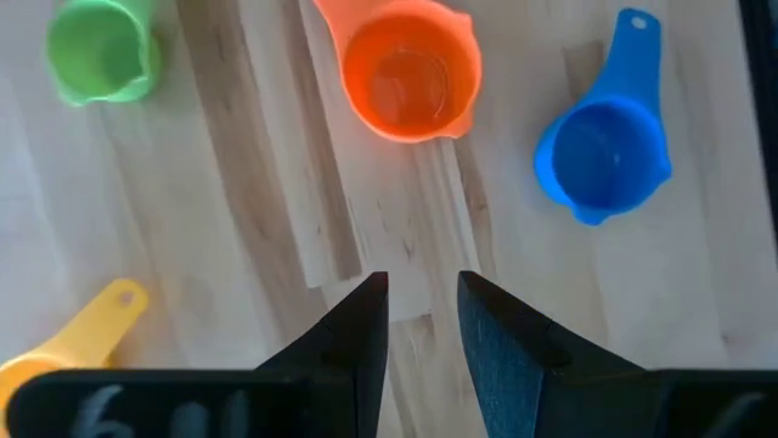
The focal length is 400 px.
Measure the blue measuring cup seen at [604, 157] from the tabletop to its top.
1.9 inches

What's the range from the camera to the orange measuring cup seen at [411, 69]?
11.4 inches

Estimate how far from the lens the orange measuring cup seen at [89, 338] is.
10.4 inches

